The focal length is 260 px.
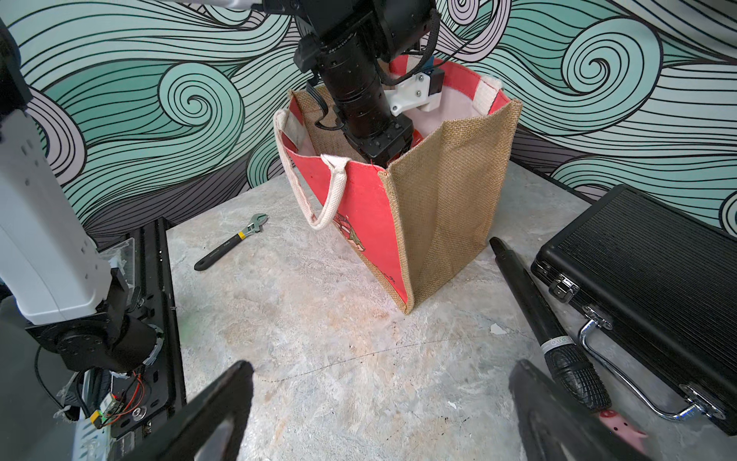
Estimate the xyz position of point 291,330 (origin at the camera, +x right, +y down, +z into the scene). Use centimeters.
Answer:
(-13.0, 14.9, 40.1)

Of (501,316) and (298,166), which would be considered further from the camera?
(501,316)

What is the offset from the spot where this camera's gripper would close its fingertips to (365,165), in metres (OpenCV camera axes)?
(-0.009, -0.103, 0.140)

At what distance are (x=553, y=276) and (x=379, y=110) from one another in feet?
1.040

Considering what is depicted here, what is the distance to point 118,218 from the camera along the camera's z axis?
1.789 ft

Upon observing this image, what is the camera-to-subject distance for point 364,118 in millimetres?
292

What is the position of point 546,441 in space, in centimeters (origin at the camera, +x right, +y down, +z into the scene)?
(5.2, 6.0, 7.8)

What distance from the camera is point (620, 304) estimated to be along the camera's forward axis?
308 millimetres

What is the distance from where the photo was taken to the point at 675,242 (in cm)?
35.1

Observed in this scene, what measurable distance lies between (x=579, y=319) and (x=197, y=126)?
751 mm

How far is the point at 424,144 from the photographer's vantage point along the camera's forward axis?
254mm

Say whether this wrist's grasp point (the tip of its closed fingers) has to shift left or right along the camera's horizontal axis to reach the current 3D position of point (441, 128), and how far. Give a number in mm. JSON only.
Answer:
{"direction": "right", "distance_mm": 67}

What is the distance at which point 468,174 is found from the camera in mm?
316

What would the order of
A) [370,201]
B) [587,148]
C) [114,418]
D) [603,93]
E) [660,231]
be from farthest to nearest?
1. [587,148]
2. [603,93]
3. [660,231]
4. [114,418]
5. [370,201]

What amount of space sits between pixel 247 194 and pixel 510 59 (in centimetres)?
63.7

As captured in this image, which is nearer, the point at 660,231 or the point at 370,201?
the point at 370,201

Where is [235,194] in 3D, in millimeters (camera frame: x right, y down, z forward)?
(-359, -80, 664)

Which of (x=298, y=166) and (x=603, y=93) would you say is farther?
(x=603, y=93)

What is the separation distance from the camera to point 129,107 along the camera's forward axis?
465mm

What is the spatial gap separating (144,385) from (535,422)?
1.590 ft

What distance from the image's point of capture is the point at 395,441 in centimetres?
30.3

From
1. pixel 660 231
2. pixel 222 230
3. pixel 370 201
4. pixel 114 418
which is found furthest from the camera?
pixel 222 230

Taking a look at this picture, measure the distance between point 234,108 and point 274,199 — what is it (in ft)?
0.655

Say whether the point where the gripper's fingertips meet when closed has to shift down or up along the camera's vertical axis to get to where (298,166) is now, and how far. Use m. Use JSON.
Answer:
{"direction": "up", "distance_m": 0.119}

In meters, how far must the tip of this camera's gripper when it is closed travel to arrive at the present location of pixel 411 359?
0.290

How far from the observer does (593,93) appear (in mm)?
437

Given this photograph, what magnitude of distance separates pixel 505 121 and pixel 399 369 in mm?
313
